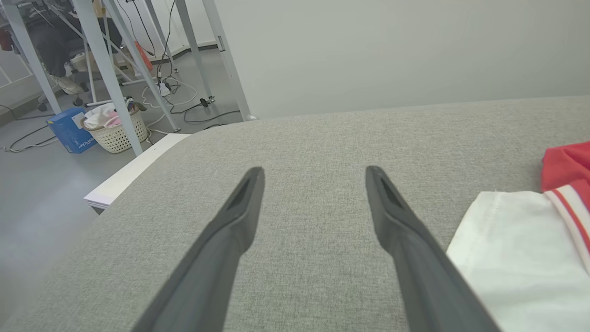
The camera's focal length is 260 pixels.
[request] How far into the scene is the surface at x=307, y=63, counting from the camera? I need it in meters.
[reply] 0.584
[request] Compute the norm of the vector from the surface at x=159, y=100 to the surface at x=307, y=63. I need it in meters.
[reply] 0.944
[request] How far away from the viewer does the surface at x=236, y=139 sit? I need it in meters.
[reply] 0.383
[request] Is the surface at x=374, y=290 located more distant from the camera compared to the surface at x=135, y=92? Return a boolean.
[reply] false
